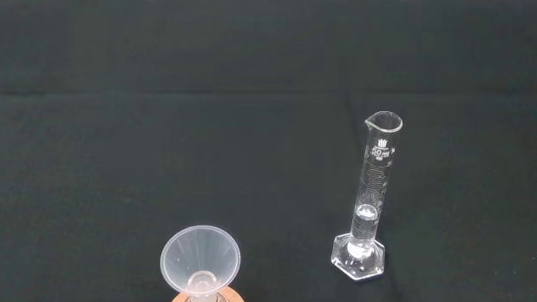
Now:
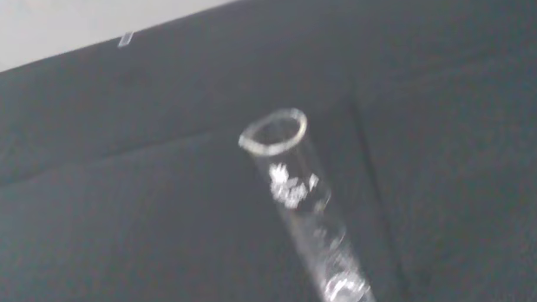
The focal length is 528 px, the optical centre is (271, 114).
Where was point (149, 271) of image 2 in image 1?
[205, 182]
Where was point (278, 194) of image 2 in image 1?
[375, 152]
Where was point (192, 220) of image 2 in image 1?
[234, 155]
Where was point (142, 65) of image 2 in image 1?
[172, 21]
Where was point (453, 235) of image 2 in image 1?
[411, 198]
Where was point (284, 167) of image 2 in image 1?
[386, 140]
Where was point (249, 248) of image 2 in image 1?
[279, 181]
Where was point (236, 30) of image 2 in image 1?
[254, 15]
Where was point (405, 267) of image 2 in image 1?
[382, 211]
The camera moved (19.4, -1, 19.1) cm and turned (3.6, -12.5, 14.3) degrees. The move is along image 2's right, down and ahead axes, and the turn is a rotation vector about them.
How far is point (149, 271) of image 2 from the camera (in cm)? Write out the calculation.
In image 1: (205, 182)
Lens distortion: small
With the camera's turn undone = (205, 182) rotated by (-3.6, 12.5, -14.3) degrees = (343, 216)
Parallax in x = 343 - 149 = 194 px
Pixels from centre = 343 - 271 = 72 px
Depth = (focal length × move right - pixels from centre × move ahead) / parallax = (528 × 19.4 - 72 × 19.1) / 194 = (10243.2 - 1375.2) / 194 = 8868 / 194 = 45.7 cm
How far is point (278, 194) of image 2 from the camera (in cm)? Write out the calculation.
In image 1: (375, 152)
Lens distortion: small
With the camera's turn undone = (375, 152) rotated by (-3.6, 12.5, -14.3) degrees = (513, 145)
Parallax in x = 513 - 278 = 235 px
Pixels from centre = 513 - 271 = 242 px
Depth = (focal length × move right - pixels from centre × move ahead) / parallax = (528 × 19.4 - 242 × 19.1) / 235 = (10243.2 - 4622.2) / 235 = 5621 / 235 = 23.9 cm
